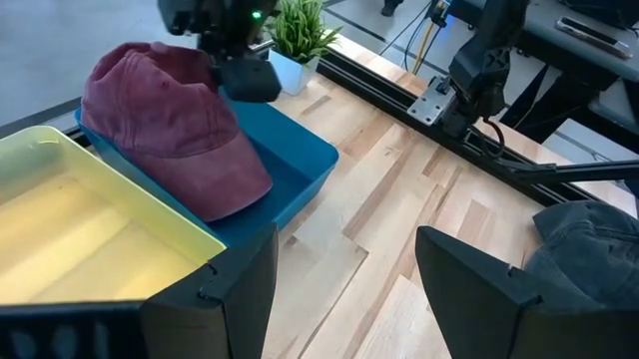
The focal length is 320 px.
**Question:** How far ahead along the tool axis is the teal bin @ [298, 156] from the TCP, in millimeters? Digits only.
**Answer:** 333

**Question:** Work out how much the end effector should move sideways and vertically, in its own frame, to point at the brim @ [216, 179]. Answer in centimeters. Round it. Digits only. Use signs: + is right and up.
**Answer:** -12, -6

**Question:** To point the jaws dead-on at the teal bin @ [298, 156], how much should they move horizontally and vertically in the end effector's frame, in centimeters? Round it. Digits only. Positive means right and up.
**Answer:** -4, -6

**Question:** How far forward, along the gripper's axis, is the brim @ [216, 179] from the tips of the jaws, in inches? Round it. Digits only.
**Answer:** 9

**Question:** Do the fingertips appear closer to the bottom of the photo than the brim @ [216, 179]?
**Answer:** yes

